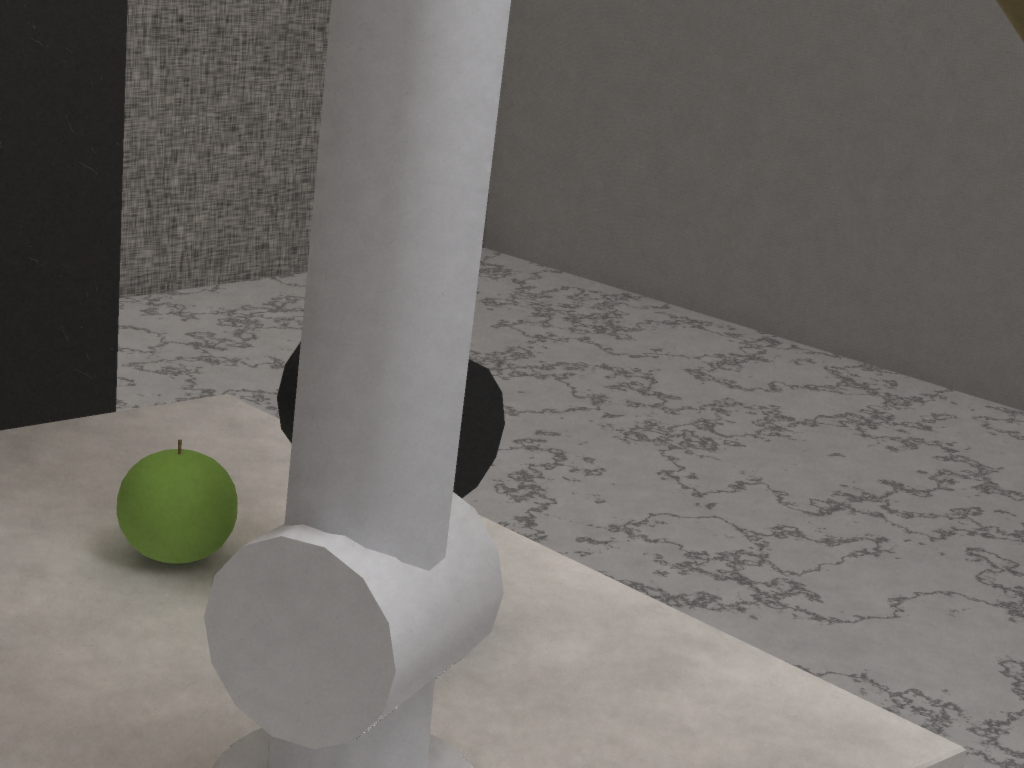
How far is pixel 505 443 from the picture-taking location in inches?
157.31

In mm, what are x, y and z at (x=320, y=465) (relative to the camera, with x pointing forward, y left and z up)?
(908, 91, -39)

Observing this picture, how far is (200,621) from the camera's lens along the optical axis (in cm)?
124.1

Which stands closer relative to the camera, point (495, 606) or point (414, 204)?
point (414, 204)

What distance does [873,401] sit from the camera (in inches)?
178.44

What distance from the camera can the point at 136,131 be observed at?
474.3 centimetres

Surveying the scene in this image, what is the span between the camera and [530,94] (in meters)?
5.529

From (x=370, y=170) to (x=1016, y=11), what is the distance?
287 millimetres

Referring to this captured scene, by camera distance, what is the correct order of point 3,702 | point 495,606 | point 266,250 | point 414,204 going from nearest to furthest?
point 414,204 < point 495,606 < point 3,702 < point 266,250

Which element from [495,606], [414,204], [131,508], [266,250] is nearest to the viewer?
[414,204]

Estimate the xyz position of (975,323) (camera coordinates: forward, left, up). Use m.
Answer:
(4.619, -1.117, 0.146)

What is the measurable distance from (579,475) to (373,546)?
293.8cm

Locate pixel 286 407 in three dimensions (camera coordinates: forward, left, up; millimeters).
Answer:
(1221, 144, -15)

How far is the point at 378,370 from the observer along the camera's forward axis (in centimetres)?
88.6

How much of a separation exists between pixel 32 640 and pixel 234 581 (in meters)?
0.322

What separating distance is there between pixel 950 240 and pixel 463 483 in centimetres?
361.8

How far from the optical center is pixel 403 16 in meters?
0.838

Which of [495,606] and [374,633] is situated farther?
[495,606]

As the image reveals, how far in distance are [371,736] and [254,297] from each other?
4.081 m

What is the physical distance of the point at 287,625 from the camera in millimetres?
915

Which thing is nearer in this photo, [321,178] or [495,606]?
[321,178]

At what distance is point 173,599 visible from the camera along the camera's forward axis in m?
1.270

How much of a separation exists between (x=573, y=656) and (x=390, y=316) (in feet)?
1.401
